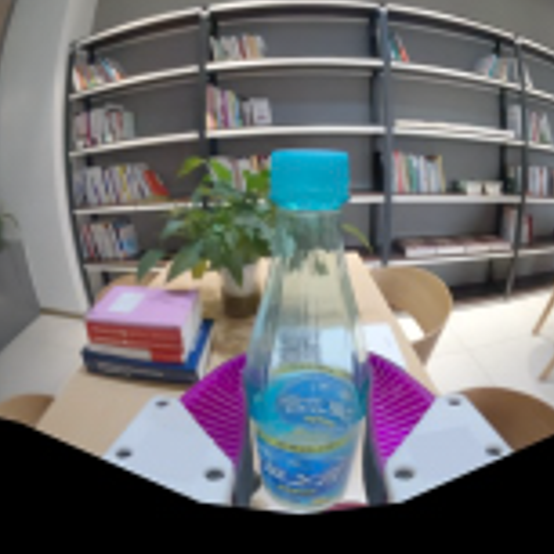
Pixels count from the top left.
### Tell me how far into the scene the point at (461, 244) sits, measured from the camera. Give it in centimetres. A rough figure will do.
Its depth is about 191 cm.

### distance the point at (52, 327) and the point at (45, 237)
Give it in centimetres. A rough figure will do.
~70 cm

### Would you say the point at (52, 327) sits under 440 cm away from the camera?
Yes

